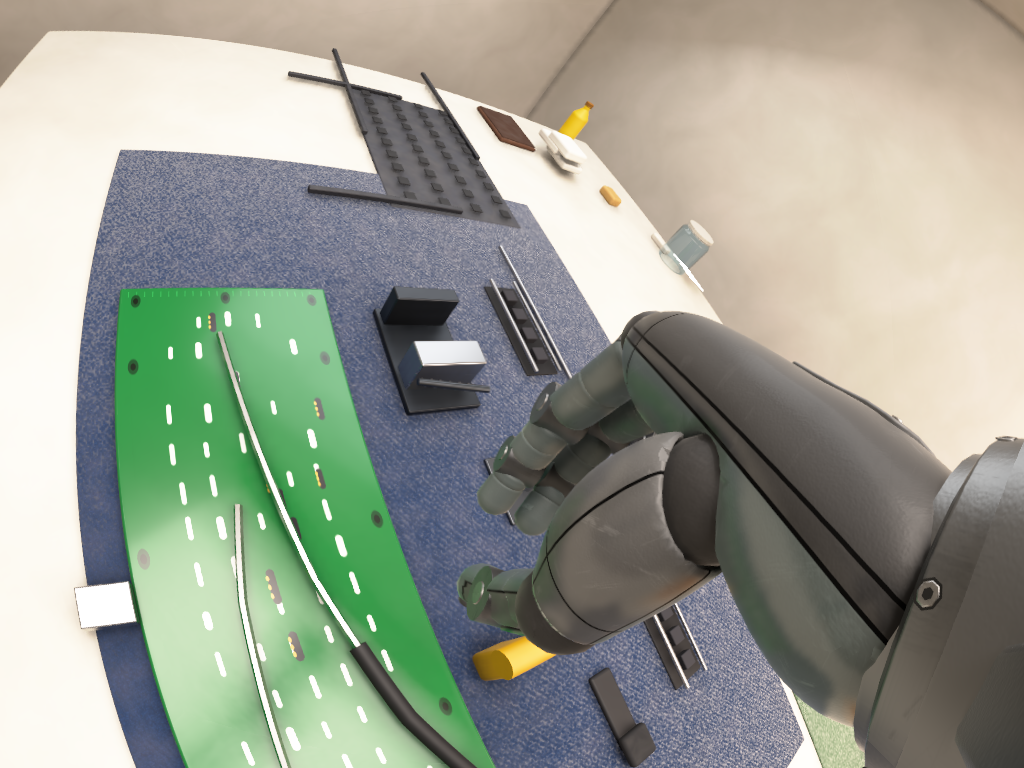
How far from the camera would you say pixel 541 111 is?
8.529 ft

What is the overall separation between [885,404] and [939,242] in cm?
61.9

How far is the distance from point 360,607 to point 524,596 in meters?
0.411

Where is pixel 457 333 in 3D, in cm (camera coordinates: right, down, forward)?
(-8.8, -8.2, 78.1)

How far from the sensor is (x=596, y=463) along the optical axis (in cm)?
20.4

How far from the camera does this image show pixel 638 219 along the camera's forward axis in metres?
1.642

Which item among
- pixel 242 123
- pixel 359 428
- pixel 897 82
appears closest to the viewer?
pixel 359 428

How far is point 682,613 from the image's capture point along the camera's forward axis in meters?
0.695

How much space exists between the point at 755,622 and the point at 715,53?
2.442 meters

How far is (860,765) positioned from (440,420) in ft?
4.185

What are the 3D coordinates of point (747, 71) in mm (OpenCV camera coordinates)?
(1022, -1356, 1634)

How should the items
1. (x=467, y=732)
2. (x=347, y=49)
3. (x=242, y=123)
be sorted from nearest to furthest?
1. (x=467, y=732)
2. (x=242, y=123)
3. (x=347, y=49)

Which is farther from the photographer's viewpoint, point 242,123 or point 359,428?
point 242,123

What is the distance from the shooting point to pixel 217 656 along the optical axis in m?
0.345

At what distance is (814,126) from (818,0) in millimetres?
632

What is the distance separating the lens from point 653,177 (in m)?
2.084

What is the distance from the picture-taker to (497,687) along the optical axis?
48.3 centimetres

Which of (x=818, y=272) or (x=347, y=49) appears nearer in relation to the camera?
(x=818, y=272)

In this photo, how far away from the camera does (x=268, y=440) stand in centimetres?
50.0

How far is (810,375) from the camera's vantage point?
0.281 ft

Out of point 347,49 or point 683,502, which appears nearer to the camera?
point 683,502

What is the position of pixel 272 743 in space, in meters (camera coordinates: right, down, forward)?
(-0.220, 0.331, 0.323)

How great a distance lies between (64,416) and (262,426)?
24.5 centimetres
